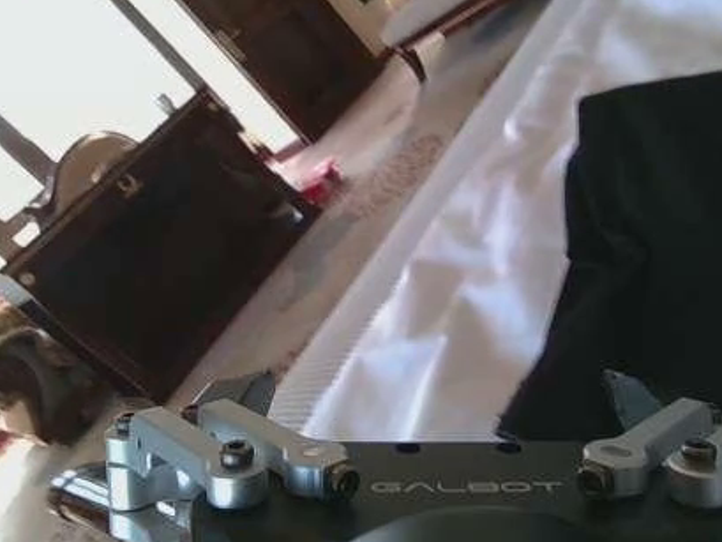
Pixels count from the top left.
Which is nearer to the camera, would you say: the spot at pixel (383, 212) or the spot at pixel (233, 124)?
The nearer one is the spot at pixel (383, 212).
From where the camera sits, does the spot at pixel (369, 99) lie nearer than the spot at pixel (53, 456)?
No
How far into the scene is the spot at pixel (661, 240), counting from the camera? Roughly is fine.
Depth: 0.3 meters.
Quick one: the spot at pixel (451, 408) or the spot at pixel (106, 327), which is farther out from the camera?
The spot at pixel (106, 327) is more distant.
